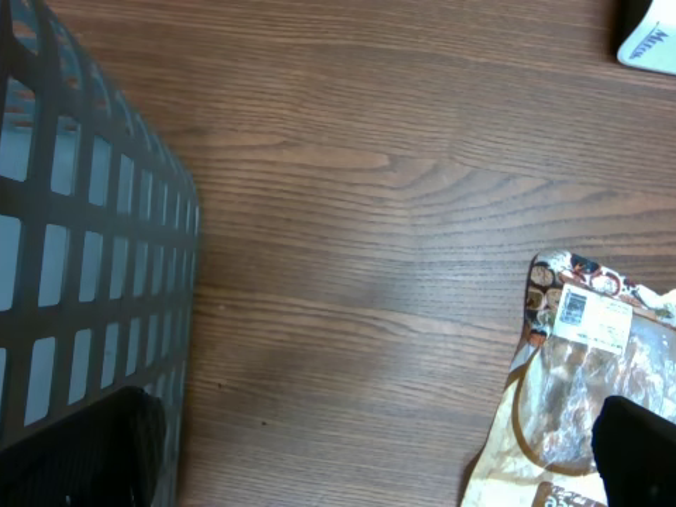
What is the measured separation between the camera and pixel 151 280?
245 millimetres

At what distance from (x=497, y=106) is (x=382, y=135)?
0.320 feet

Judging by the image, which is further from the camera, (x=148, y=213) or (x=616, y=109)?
(x=616, y=109)

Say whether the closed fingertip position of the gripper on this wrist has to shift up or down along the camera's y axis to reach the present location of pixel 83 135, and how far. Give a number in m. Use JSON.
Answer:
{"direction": "up", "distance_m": 0.074}

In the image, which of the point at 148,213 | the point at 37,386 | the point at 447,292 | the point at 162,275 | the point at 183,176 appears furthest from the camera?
the point at 447,292

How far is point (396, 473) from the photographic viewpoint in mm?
349

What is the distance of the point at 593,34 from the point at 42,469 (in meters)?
0.442

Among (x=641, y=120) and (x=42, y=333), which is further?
(x=641, y=120)

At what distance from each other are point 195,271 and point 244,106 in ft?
0.446

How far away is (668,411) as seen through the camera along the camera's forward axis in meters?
0.294

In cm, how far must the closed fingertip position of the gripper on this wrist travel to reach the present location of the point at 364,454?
28.3

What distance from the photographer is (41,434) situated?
0.244 feet

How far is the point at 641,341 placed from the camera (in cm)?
30.2

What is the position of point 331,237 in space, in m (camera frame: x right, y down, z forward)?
(-0.004, -0.013, 0.362)

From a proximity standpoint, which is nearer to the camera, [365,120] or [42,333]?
[42,333]

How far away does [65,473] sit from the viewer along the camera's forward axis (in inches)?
2.90

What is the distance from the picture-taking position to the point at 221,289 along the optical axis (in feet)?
1.194

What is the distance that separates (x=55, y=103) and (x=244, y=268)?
0.752 feet

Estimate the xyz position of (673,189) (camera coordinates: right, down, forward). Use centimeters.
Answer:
(27.5, -5.3, 35.0)

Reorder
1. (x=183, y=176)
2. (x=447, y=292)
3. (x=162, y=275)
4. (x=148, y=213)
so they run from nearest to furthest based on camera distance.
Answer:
(x=148, y=213)
(x=162, y=275)
(x=183, y=176)
(x=447, y=292)

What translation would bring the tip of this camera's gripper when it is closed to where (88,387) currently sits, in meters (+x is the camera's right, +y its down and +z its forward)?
(-0.099, 0.016, 0.082)

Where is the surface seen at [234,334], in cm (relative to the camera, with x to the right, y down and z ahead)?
(-7.9, 6.3, 36.1)

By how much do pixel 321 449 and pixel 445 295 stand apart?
0.502 feet

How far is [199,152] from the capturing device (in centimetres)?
37.1

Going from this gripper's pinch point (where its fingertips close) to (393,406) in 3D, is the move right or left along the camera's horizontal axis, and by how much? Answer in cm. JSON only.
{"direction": "right", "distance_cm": 3.6}

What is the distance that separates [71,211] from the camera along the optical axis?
0.156m

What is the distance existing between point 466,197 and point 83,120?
0.896ft
